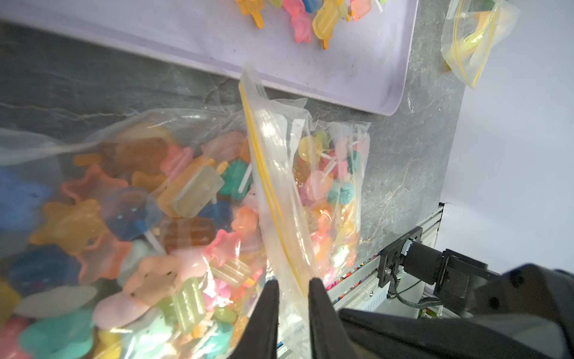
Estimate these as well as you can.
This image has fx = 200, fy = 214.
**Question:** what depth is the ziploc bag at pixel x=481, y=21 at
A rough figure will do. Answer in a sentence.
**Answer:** I'd say 30 centimetres.

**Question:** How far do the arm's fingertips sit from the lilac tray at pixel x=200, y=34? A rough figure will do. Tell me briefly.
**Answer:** Something like 13 centimetres.

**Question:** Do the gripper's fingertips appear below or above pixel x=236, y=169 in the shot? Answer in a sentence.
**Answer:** The gripper's fingertips appear below pixel x=236, y=169 in the shot.

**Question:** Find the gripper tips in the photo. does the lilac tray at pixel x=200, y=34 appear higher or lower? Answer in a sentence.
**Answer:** The lilac tray at pixel x=200, y=34 is higher in the photo.

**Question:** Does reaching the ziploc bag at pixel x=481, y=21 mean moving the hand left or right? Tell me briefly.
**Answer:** Hmm, right.

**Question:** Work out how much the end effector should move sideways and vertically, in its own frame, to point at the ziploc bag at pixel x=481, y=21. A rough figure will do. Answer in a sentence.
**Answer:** The gripper should go 29 centimetres to the right and 15 centimetres up.

